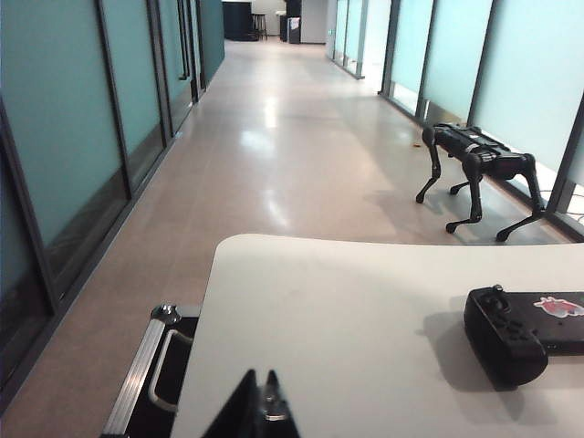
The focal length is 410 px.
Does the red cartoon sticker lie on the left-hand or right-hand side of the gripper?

right

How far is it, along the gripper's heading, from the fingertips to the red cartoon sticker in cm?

27.4

